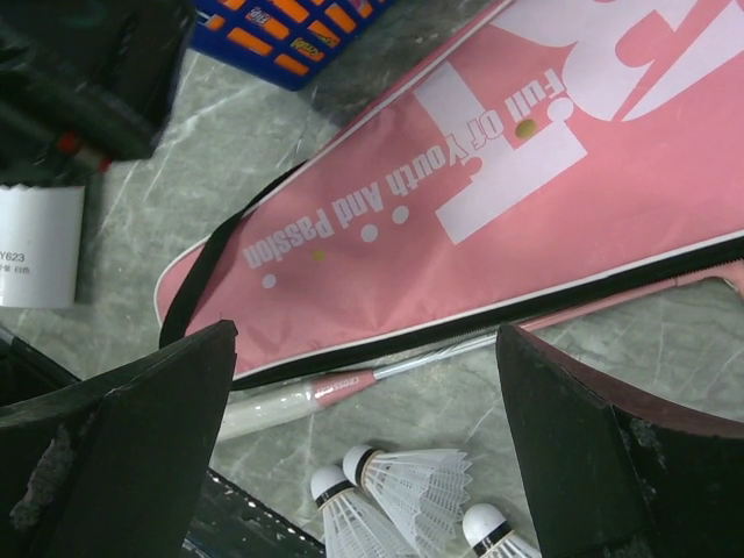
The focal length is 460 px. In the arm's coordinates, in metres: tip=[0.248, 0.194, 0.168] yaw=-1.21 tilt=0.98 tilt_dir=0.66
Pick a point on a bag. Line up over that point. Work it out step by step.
Bag: at (551, 167)
Spot straight below the gripper: (461, 317)
Offset right in the picture: about 0.050 m
Offset up in the picture: about 0.079 m
Picture right, in the arm's axes = (cos(yaw), sin(yaw)) = (cos(-1.21), sin(-1.21)) = (0.353, -0.936)
Picture up, in the arm's axes = (-sin(yaw), cos(yaw)) = (0.936, 0.353)
Move = offset right * picture right + offset up * picture up = 0.050 * (0.353, -0.936) + 0.079 * (0.936, 0.353) = (0.092, -0.019) m
Goal = tip + move = (0.248, 0.194) + (0.092, -0.019) = (0.340, 0.175) m
Length of the move = sqrt(0.092^2 + (-0.019)^2) = 0.094 m
Lined up already (within 0.02 m)? 0.094 >= 0.02, so no
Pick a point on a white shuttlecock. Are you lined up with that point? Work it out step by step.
White shuttlecock: at (416, 487)
Spot straight below the gripper: (461, 317)
Offset right in the picture: about -0.022 m
Offset up in the picture: about -0.095 m
Picture right, in the arm's axes = (cos(yaw), sin(yaw)) = (cos(-1.21), sin(-1.21)) = (0.353, -0.936)
Picture up, in the arm's axes = (-sin(yaw), cos(yaw)) = (0.936, 0.353)
Move = offset right * picture right + offset up * picture up = -0.022 * (0.353, -0.936) + (-0.095) * (0.936, 0.353) = (-0.097, -0.013) m
Goal = tip + move = (0.248, 0.194) + (-0.097, -0.013) = (0.151, 0.181) m
Length of the move = sqrt((-0.097)^2 + (-0.013)^2) = 0.098 m
Lined up (within 0.02 m)? 0.098 >= 0.02, so no
